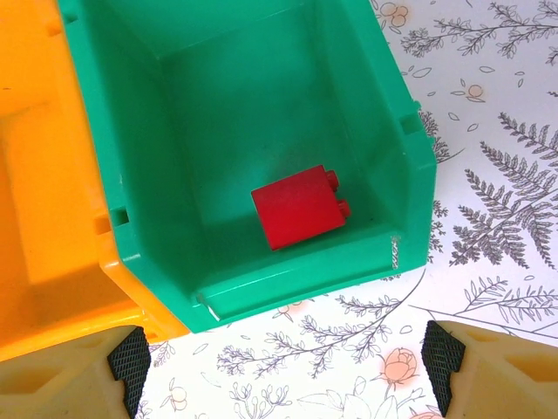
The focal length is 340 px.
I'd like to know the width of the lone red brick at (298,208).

around 3.9 cm

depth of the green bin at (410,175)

around 12.3 cm

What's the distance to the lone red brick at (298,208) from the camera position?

around 16.7 cm

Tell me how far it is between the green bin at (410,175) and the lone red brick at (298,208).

around 6.0 cm

